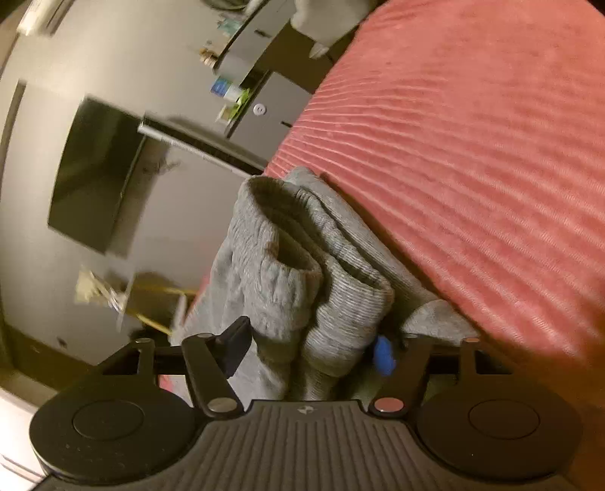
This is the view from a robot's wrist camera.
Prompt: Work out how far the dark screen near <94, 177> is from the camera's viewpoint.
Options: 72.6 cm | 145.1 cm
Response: 145.1 cm

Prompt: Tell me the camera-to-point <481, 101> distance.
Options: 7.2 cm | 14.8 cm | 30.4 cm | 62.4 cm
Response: 14.8 cm

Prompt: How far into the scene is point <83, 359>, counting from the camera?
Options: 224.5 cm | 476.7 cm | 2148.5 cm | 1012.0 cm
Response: 224.5 cm

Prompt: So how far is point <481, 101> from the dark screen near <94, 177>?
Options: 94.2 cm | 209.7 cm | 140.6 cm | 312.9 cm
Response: 209.7 cm

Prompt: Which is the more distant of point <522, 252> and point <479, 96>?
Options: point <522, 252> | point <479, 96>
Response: point <479, 96>

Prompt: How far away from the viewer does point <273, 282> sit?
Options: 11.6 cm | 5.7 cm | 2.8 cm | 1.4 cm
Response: 11.6 cm

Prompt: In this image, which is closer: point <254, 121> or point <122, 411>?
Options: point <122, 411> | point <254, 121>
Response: point <122, 411>

